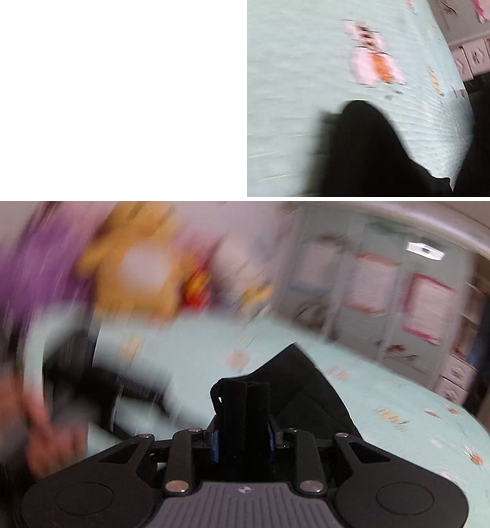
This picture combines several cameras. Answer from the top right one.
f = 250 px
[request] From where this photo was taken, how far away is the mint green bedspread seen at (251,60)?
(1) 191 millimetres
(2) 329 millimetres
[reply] (1)
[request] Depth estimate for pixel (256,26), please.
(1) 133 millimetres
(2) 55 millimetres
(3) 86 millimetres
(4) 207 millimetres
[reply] (4)
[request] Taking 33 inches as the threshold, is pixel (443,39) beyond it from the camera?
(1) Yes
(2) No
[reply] (1)
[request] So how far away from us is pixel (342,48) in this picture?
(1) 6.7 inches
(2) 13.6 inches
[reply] (2)
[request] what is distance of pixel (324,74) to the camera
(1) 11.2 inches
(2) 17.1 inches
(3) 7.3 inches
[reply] (1)
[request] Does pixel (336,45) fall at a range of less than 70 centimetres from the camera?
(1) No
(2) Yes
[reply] (2)
